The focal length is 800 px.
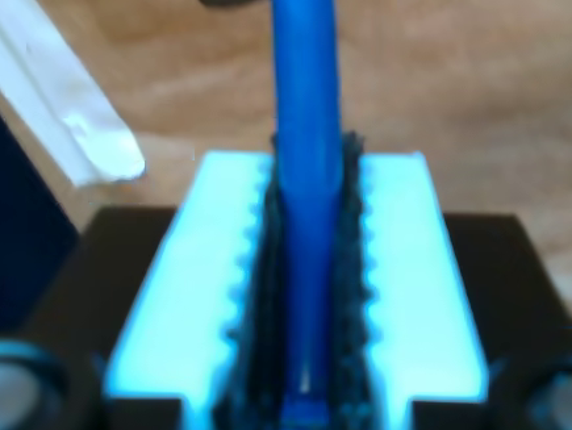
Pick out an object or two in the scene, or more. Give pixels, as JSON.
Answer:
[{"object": "cable", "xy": [300, 63]}]

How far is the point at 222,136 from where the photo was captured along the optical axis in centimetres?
41.9

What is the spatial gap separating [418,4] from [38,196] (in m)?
0.27

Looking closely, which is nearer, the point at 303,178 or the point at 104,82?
the point at 303,178

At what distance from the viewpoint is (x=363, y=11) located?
1.201 feet

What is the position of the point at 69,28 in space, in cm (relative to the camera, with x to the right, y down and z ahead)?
(-10.4, -9.0, 39.0)

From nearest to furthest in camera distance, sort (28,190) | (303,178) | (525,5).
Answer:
(303,178), (525,5), (28,190)

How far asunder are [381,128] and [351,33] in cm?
5.6

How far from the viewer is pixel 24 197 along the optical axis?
502 mm

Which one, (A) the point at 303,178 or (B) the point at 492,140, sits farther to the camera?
(B) the point at 492,140

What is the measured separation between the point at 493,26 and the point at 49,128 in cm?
23.5

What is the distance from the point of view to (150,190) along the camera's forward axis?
17.67 inches

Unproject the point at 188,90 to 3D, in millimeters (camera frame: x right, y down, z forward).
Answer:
(-49, -63, 404)

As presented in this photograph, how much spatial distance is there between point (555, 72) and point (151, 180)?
0.22 meters

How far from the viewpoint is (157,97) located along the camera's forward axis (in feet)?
1.34

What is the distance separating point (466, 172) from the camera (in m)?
0.42

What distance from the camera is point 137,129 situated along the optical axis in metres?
0.42

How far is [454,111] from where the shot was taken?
397 mm
